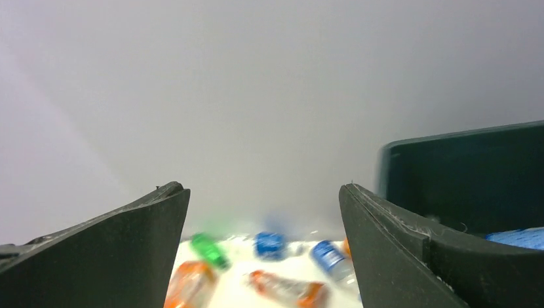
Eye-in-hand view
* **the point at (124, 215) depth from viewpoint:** 0.093 m
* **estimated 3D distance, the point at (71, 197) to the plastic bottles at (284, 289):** 0.588 m
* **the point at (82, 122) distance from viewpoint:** 0.721 m
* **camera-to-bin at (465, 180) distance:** 0.413 m
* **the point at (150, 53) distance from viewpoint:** 0.533 m
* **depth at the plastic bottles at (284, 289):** 0.632 m
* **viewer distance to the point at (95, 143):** 0.762 m
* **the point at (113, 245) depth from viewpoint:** 0.078 m
